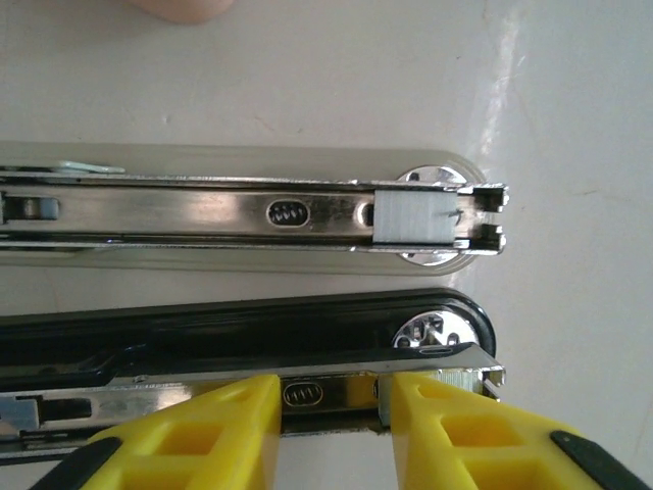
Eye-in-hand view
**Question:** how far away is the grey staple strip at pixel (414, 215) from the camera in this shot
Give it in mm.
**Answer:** approx. 91 millimeters

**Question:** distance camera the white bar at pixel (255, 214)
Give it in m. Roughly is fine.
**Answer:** approx. 0.09 meters

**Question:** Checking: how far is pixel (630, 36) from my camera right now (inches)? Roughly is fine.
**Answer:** approx. 5 inches

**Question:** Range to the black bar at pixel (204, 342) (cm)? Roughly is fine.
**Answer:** approx. 12 centimeters

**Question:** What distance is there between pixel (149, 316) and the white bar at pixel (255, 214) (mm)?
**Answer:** approx. 52 millimeters

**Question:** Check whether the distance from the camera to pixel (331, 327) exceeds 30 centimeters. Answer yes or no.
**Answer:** no

